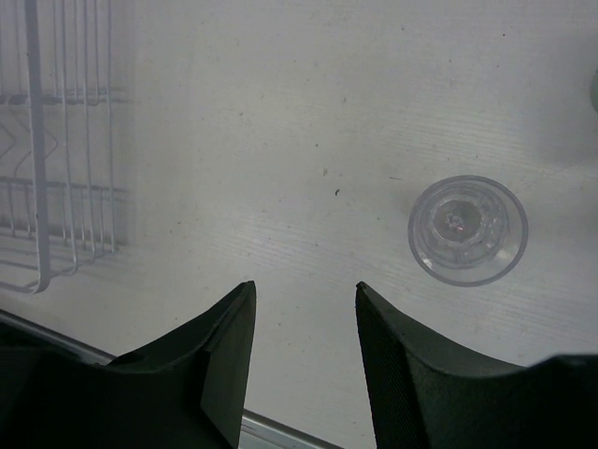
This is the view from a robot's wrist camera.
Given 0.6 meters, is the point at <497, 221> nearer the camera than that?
yes
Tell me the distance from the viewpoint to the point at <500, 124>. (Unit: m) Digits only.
0.285
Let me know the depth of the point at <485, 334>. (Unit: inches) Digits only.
12.3
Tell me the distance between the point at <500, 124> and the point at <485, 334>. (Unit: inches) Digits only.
6.8
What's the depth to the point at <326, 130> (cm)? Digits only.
33.0
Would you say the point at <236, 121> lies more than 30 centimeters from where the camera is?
yes
